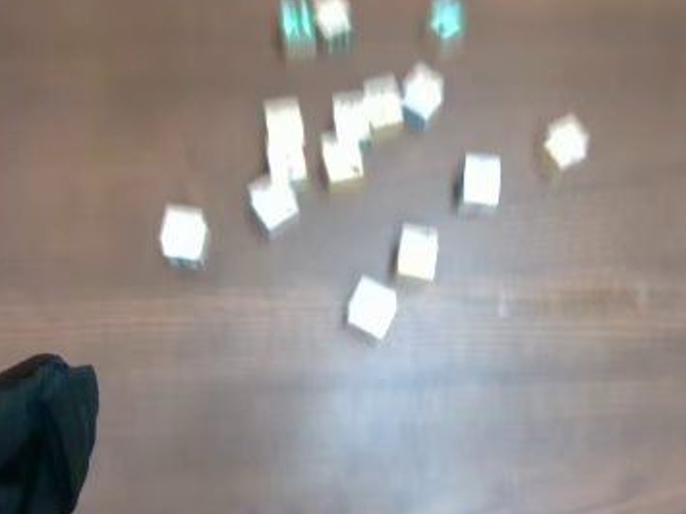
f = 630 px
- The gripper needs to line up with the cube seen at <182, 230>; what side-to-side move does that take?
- left: 15.4 cm
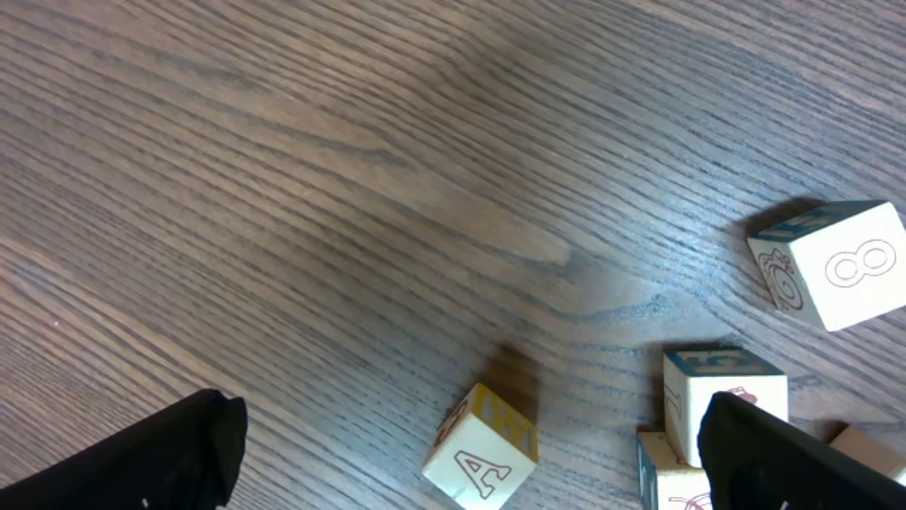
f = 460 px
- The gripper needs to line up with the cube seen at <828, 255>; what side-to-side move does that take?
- right: 11.3 cm
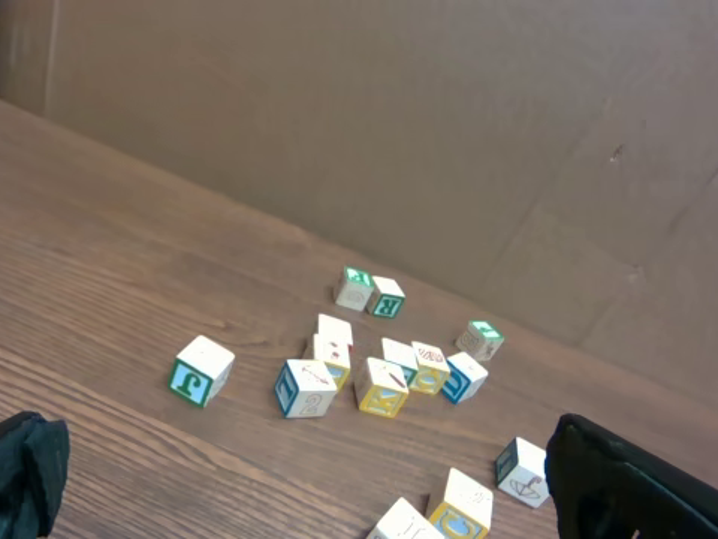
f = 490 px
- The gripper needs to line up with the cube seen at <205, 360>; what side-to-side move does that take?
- left: 5.3 cm
